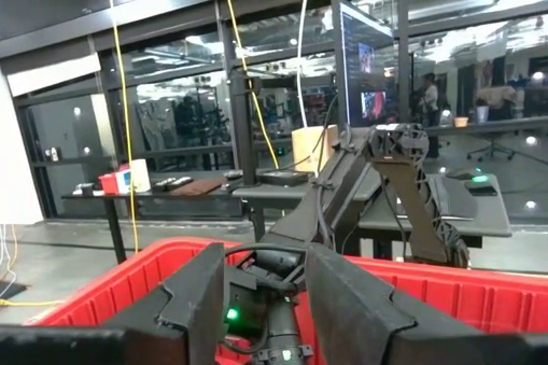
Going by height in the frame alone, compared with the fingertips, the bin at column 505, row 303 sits lower.
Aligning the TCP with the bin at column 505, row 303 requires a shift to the right.
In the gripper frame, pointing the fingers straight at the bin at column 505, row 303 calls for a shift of 29 centimetres to the right and 19 centimetres down.
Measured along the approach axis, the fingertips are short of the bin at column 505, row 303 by 22 centimetres.
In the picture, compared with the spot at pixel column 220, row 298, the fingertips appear higher.
